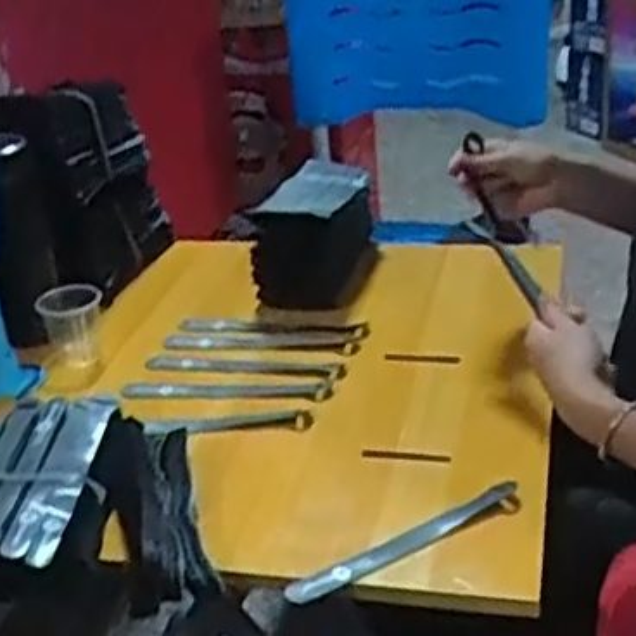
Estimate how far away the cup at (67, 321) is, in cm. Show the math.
Edges: (74, 283), (75, 369)
Physical size: about 8.7 cm
Size in pixels = sqrt((75 - 74)^2 + (369 - 283)^2) = 86 px
Focal length: about 1050 px
Depth = focal length * physical size / size in pixels = 1050 * 8.7 / 86 = 106.2 cm
